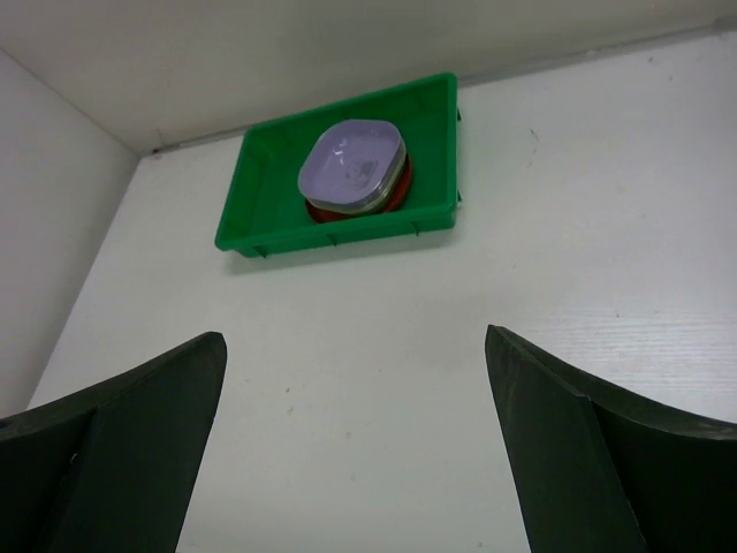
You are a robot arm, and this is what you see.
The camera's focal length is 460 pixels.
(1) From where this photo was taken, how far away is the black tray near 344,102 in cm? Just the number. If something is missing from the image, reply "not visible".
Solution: not visible
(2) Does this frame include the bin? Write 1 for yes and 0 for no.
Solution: 1
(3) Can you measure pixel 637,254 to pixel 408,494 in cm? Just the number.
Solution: 35.8
